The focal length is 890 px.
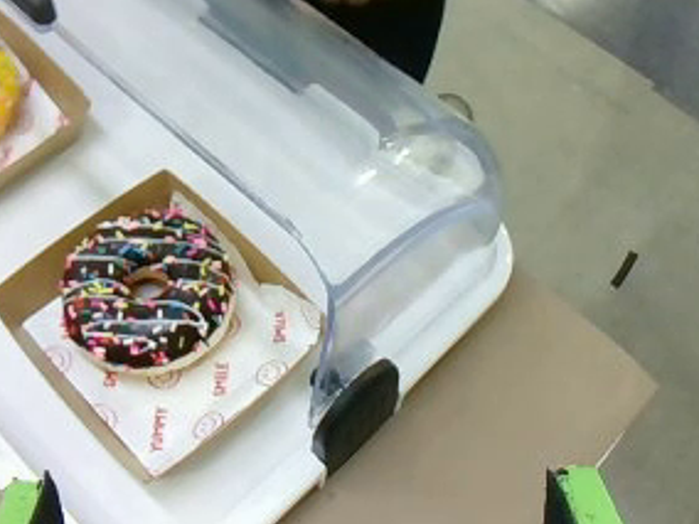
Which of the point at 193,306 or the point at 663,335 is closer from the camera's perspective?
the point at 193,306

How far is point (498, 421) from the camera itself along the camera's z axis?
1.588 ft

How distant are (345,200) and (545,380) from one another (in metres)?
0.21

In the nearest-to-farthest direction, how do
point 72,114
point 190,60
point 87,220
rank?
point 190,60, point 87,220, point 72,114

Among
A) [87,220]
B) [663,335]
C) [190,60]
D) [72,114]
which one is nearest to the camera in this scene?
[190,60]

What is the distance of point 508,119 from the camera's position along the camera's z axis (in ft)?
5.69

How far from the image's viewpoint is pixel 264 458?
45.8 cm

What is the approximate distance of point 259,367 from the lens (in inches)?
18.71

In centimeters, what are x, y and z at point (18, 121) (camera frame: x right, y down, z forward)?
(-21.7, -9.0, 55.0)

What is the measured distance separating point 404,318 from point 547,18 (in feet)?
5.35

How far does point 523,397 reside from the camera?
1.617 feet

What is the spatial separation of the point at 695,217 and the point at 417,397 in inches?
52.74

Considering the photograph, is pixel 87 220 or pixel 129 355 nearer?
pixel 129 355

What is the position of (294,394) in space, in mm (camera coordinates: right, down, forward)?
(-30, 71, 474)

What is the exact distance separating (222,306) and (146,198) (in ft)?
0.28

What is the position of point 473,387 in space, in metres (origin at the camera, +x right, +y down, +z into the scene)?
(0.070, 0.071, 0.494)

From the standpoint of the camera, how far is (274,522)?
447mm

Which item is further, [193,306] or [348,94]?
[193,306]

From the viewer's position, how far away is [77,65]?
584mm

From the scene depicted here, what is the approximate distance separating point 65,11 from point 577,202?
4.558ft

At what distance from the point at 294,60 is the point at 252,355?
6.75 inches

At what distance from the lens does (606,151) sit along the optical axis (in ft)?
5.63

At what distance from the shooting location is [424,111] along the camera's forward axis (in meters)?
0.39
